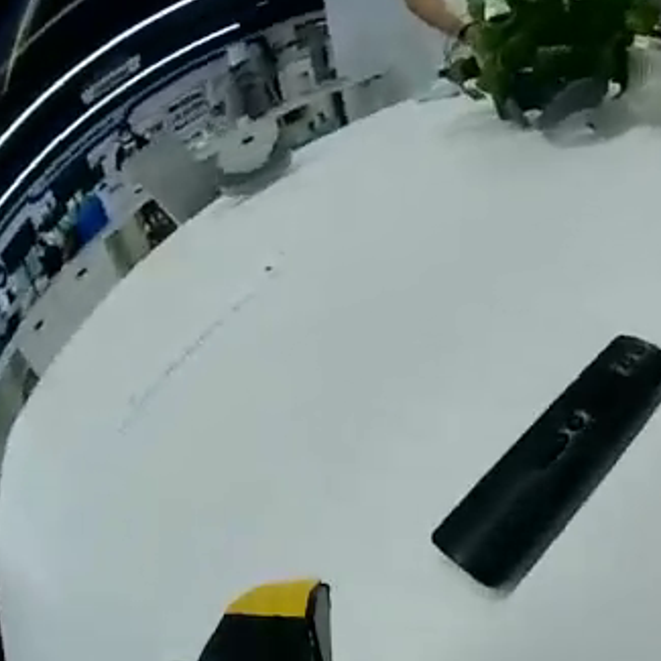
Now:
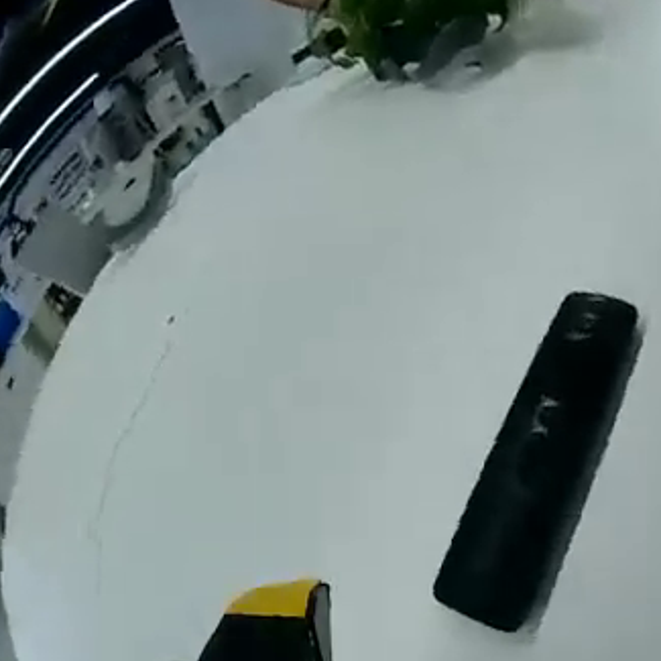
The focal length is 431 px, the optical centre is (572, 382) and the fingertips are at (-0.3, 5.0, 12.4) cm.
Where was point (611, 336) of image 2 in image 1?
[646, 375]
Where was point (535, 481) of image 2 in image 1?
[550, 472]
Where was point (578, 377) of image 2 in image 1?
[610, 400]
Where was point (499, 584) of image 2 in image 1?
[493, 546]
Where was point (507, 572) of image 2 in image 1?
[503, 538]
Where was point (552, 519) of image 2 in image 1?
[554, 507]
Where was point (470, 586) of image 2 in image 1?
[467, 541]
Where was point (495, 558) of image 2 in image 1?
[496, 524]
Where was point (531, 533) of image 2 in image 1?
[534, 512]
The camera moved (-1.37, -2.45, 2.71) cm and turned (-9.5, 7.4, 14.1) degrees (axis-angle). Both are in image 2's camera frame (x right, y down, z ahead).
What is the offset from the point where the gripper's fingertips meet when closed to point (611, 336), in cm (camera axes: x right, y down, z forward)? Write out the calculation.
In image 1: (646, 375)
Lens distortion: small
Corrected for the turn = (646, 375) rotated by (9.5, -7.4, -14.1) degrees = (578, 293)
Parallax in y = 293 - 336 = -43 px
Pixels from centre = 293 - 382 = -89 px
Depth = (focal length × move down - pixels from centre × move ahead) / parallax = (431 × (-2.45) - (-89) × 2.71) / (-43) = (-1055.95 - (-241.19)) / (-43) = -814.76 / (-43) = 18.9 cm
Right of the camera = (x - centre x) × depth / focal length = (611 - 572) × 18.9 / 431 = 1.7 cm
Down from the camera = (y - centre y) × depth / focal length = (336 - 382) × 18.9 / 431 = -2.0 cm
Offset = (right, down, depth) - fingertips = (1.7, -2.0, 18.9) - (-0.3, 5.0, 12.4) = (2.0, -7.0, 6.5) cm
Is that point where the fingertips would close? no
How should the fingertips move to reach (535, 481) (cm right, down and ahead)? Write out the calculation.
In image 1: (550, 472)
Lens distortion: small
Corrected for the turn = (550, 472) rotated by (9.5, -7.4, -14.1) degrees = (509, 410)
Parallax in y = 410 - 481 = -71 px
Pixels from centre = 410 - 382 = 28 px
Depth = (focal length × move down - pixels from centre × move ahead) / parallax = (431 × (-2.45) - 28 × 2.71) / (-71) = (-1055.95 - 75.88) / (-71) = -1131.83 / (-71) = 15.9 cm
Right of the camera = (x - centre x) × depth / focal length = (535 - 572) × 15.9 / 431 = -1.4 cm
Down from the camera = (y - centre y) × depth / focal length = (481 - 382) × 15.9 / 431 = 3.7 cm
Offset = (right, down, depth) - fingertips = (-1.4, 3.7, 15.9) - (-0.3, 5.0, 12.4) = (-1.1, -1.3, 3.5) cm
Is that point where the fingertips would close? no
